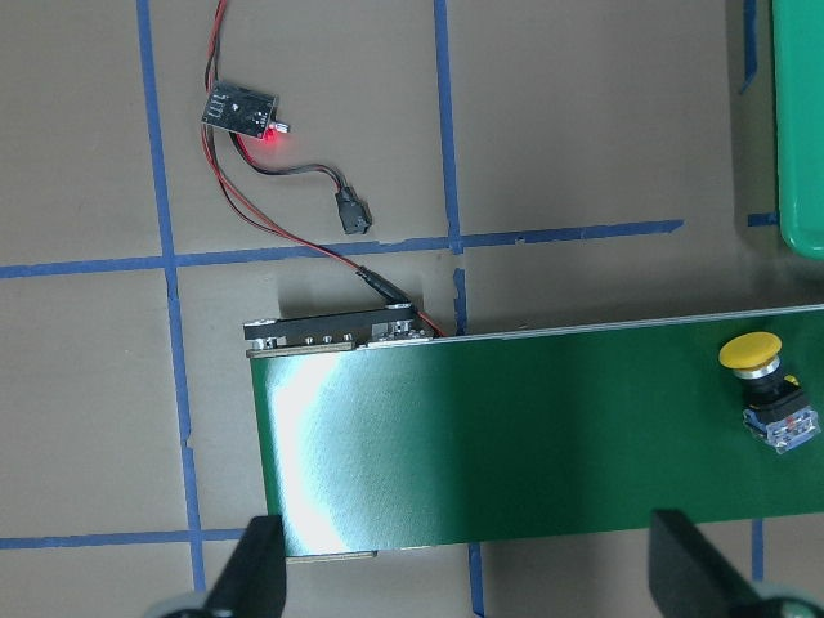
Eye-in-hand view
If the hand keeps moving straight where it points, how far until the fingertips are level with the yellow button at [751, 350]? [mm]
252 millimetres.
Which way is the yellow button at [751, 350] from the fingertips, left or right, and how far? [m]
Right: 0.216 metres.
